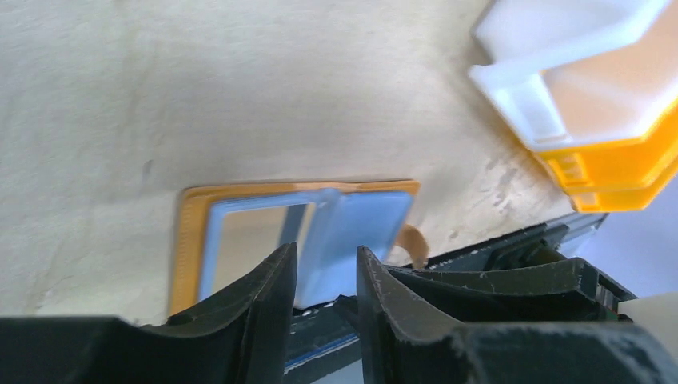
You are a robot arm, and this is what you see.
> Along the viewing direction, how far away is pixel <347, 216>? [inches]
About 8.5 in from the camera.
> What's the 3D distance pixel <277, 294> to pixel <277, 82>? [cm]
The distance is about 9.7 cm.
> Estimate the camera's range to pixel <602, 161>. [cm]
32.2 cm or so.
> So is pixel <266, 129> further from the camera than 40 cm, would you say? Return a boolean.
false
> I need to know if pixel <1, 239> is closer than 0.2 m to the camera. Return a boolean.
true
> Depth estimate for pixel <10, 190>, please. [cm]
I'd estimate 11.9 cm.
